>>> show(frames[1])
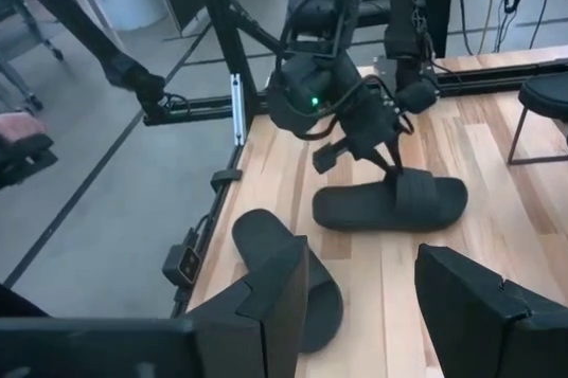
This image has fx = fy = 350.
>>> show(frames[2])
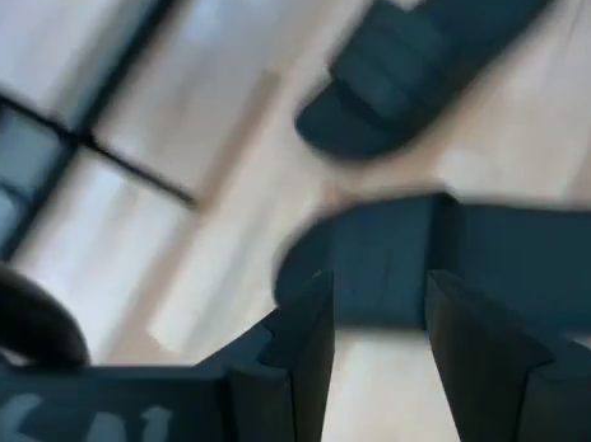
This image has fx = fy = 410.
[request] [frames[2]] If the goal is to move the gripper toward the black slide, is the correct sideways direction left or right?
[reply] Right
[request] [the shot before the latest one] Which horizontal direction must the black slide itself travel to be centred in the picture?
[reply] Left
